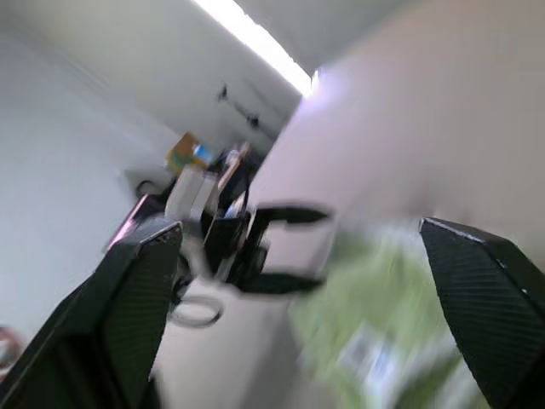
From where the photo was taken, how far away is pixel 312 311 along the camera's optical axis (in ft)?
0.945

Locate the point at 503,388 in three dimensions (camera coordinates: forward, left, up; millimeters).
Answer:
(64, -45, -36)

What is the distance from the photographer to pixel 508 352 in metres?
0.063

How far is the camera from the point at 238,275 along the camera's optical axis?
0.878 ft

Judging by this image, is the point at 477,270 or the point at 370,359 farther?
the point at 370,359

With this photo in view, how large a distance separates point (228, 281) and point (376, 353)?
0.396 feet

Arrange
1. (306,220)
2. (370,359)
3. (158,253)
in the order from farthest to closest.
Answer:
(306,220) → (370,359) → (158,253)

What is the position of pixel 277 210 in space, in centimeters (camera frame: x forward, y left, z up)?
(29.5, -0.8, -0.6)

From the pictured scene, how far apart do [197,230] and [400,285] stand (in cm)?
14.7

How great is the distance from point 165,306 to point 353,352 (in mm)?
178

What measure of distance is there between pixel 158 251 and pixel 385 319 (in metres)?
0.179

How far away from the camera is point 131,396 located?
6.3cm

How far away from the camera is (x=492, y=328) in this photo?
0.222 ft

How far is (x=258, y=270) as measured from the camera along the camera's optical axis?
271 millimetres

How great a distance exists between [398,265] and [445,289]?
0.484 feet

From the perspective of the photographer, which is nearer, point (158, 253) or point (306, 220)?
point (158, 253)

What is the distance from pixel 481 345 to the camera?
0.071 metres

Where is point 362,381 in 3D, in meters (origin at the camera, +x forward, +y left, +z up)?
(0.205, -0.058, -0.109)

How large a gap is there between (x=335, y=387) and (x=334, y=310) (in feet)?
0.182

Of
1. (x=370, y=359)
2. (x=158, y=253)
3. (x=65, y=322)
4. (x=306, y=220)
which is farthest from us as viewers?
(x=306, y=220)

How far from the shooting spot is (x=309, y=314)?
290mm

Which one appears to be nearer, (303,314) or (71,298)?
(71,298)

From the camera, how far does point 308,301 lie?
30.2cm
